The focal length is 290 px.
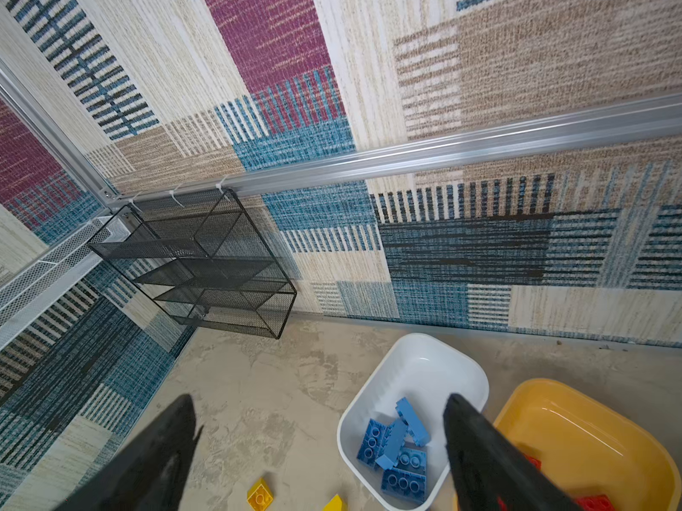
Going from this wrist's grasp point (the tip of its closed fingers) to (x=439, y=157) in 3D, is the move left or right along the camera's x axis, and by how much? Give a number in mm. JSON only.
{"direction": "right", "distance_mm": 130}

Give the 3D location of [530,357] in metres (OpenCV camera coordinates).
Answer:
(0.331, 0.169, 0.535)

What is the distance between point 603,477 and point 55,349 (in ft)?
3.231

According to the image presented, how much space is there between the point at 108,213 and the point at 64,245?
116mm

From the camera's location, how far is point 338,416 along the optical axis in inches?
21.82

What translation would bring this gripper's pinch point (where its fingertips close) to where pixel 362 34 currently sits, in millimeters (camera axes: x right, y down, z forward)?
(32, -285, 231)

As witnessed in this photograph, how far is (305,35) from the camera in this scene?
13.35 inches

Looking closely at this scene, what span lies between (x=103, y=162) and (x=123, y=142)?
4.34 inches

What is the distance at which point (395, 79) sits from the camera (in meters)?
0.351

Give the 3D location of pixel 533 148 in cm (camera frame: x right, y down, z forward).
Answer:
(21.2, -11.1, 33.3)

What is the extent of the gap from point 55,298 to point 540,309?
89.7 cm

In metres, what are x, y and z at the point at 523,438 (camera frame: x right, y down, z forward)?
(0.272, 0.257, 0.456)

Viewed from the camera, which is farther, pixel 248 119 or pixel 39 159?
pixel 39 159

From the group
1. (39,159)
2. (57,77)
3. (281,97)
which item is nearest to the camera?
(281,97)

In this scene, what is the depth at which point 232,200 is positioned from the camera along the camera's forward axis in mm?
520

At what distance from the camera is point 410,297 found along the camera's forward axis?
0.624 meters

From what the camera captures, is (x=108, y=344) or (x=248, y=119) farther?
(x=108, y=344)

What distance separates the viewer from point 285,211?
22.08 inches

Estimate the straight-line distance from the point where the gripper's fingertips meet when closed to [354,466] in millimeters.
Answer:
427

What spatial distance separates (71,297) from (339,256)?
24.18 inches

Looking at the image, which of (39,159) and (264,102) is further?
(39,159)

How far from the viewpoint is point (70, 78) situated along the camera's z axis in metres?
0.466

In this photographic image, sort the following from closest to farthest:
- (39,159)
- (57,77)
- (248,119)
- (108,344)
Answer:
(248,119)
(57,77)
(39,159)
(108,344)

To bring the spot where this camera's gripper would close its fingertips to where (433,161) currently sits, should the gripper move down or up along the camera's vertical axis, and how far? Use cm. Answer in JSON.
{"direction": "up", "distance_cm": 16.1}

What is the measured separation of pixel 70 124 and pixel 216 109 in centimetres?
37.8

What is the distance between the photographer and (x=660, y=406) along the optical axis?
0.446 meters

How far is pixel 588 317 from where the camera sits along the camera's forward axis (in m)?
0.523
